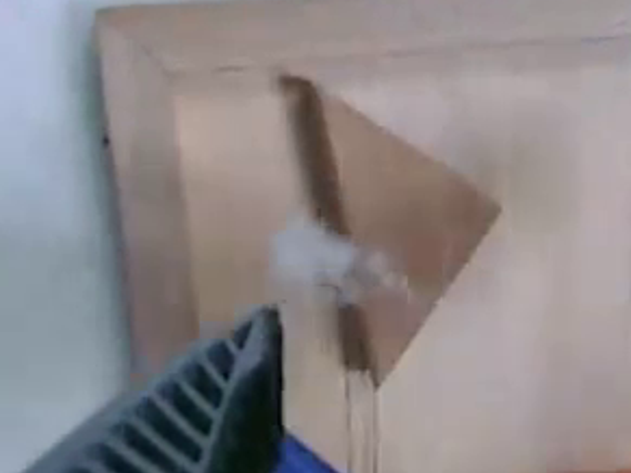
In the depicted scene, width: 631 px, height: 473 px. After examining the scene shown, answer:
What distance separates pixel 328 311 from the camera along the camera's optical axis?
0.538ft

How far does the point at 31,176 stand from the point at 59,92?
1.4 centimetres

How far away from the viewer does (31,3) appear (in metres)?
0.15

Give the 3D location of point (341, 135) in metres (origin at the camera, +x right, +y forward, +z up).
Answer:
(0.004, 0.157, 0.016)

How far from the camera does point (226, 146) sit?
0.16 metres

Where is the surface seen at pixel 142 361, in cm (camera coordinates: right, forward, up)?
(-2.8, 16.2, -2.0)

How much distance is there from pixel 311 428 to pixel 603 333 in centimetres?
5.3

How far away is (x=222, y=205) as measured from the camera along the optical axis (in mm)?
158

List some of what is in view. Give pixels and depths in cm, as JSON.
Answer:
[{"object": "tray", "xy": [137, 189], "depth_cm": 15.5}, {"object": "wood-coloured triangle", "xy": [408, 222], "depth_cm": 16.1}]

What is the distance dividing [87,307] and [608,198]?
0.09 metres

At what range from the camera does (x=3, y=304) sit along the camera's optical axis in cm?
16.0

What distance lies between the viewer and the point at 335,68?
0.15 meters

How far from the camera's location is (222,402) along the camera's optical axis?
0.11 m

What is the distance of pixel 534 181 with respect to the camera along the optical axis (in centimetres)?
16.1
